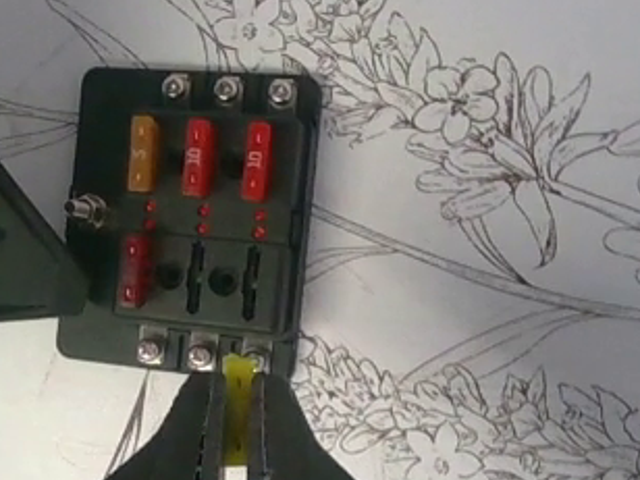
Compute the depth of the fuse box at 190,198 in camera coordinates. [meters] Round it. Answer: 0.21 meters
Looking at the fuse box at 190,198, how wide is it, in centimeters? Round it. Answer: 7 centimeters
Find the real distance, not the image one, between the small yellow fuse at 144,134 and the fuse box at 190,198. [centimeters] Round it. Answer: 2 centimeters
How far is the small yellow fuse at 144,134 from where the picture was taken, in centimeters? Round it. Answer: 21 centimeters
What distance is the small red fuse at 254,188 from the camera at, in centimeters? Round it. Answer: 21 centimeters
